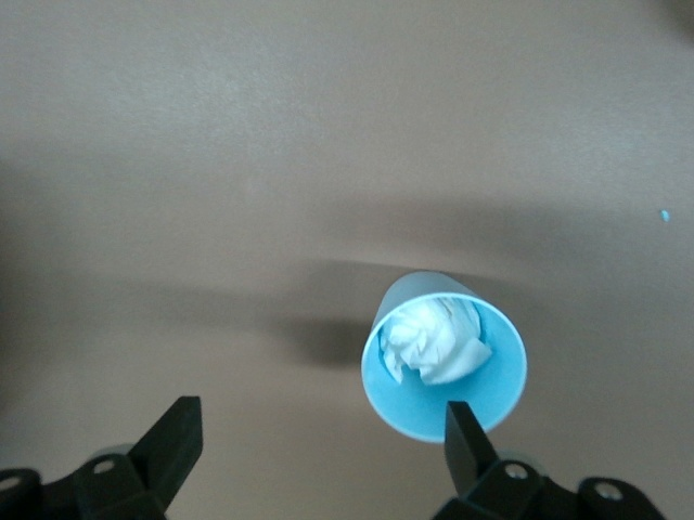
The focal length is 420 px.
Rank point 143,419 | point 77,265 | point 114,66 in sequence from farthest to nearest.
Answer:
point 143,419 > point 77,265 > point 114,66

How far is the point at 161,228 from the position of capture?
0.268 metres

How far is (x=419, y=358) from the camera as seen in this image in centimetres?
24.0

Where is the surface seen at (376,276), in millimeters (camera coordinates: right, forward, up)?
(17, 272, -8)

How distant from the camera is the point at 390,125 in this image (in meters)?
0.249

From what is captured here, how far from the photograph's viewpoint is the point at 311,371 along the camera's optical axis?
0.289 metres

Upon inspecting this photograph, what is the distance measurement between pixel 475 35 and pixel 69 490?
0.880 feet

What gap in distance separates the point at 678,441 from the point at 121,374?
0.396 metres

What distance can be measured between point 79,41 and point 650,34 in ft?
1.067

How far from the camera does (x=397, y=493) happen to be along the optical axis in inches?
12.27

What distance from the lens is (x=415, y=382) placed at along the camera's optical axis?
0.244 m

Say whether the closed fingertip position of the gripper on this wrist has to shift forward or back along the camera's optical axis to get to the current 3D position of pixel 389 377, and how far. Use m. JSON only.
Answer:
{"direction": "forward", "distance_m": 0.075}

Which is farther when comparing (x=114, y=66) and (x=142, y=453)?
(x=114, y=66)

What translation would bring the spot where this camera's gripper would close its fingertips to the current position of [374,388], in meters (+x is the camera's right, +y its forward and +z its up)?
(0.023, 0.051, -0.001)

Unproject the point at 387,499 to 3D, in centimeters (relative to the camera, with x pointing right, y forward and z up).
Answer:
(2.8, 31.4, -17.7)

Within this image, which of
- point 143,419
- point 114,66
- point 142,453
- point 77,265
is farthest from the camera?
point 143,419

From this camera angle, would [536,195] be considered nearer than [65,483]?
No

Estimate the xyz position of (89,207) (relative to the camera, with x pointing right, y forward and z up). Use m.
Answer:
(-0.166, 0.266, 0.037)

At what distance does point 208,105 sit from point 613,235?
0.261m

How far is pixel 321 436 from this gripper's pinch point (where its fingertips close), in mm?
151

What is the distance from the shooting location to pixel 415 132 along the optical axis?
25.0cm

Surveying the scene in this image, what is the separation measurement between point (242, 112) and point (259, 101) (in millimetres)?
12

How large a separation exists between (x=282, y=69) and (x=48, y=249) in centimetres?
19.2

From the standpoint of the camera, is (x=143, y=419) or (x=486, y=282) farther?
(x=143, y=419)

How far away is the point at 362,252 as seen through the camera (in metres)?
0.268

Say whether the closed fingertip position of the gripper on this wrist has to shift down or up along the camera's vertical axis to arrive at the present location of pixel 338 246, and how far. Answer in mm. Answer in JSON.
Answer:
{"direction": "up", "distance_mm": 74}

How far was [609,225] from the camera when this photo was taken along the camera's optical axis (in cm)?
26.0
